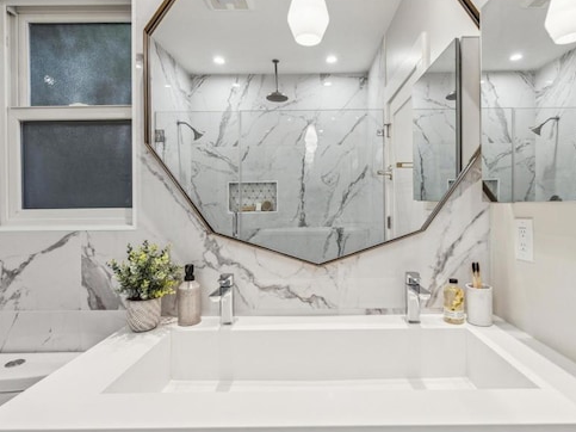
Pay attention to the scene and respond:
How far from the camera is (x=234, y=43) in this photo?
1.13 m

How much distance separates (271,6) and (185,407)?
1.03m

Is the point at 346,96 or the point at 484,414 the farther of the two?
the point at 346,96

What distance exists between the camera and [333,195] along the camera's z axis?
113 centimetres

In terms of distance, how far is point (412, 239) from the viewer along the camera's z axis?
3.79 ft

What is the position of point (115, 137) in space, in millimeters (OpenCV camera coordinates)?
(-564, -258, 1324)

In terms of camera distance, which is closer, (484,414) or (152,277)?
(484,414)

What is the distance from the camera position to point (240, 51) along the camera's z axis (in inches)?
44.6

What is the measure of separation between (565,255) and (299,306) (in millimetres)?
702

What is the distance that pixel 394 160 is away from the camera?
1108mm

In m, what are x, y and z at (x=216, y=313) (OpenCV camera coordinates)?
(-0.21, 0.29, 1.21)

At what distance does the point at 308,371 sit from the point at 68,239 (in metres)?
0.81

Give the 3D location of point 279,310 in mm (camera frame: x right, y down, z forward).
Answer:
(-23, 285, 1187)

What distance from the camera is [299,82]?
1125 millimetres

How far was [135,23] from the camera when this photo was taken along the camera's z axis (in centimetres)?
119

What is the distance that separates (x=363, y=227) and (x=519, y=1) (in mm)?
677

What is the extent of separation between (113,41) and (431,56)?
3.35 ft

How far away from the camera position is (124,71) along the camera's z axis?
52.1 inches

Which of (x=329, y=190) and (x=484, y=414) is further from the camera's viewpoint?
(x=329, y=190)

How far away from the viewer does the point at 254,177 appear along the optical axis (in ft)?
3.77

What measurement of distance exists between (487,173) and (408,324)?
1.52 feet
